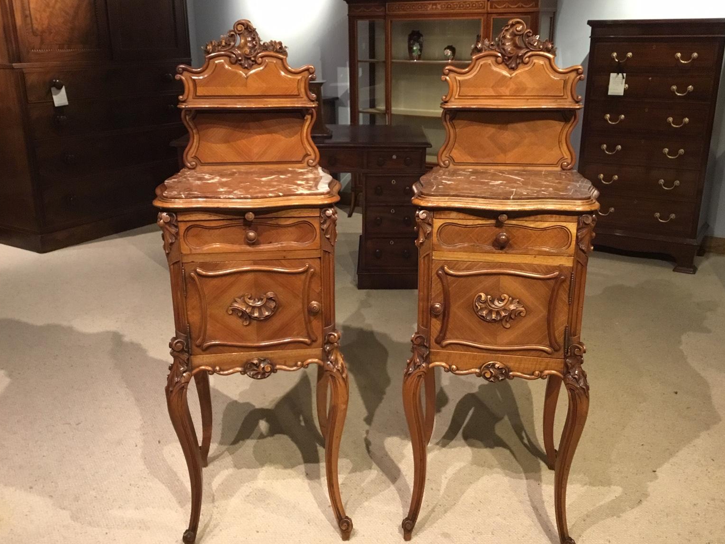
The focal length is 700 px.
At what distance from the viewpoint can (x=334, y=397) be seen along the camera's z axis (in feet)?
6.72

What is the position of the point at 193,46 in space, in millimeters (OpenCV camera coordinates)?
(-1601, -2137, 6619)

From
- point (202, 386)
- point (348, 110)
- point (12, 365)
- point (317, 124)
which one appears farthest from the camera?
point (348, 110)

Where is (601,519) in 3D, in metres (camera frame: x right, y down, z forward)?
(0.76, 0.78, 2.20)

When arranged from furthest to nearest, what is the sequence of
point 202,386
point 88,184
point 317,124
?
point 88,184, point 317,124, point 202,386

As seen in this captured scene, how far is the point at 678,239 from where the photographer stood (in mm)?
4406

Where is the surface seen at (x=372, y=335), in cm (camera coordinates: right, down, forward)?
(5, 32, 353)

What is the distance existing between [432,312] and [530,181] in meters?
0.48

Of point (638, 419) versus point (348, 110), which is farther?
point (348, 110)

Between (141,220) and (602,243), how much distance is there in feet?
11.6

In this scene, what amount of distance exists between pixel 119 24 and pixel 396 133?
2417mm

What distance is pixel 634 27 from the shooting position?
13.7 ft

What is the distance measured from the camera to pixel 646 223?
4504mm

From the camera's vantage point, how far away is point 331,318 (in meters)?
2.00

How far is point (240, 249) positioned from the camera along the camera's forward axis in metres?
1.89

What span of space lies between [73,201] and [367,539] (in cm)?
385

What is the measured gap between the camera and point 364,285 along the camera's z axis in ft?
13.7

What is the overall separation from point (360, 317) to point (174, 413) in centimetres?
183

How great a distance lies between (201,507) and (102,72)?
3.86m

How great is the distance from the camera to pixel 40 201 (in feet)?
15.9

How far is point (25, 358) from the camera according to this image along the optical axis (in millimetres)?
3329

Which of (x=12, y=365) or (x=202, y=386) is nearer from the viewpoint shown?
(x=202, y=386)

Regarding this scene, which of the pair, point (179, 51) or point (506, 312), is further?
point (179, 51)
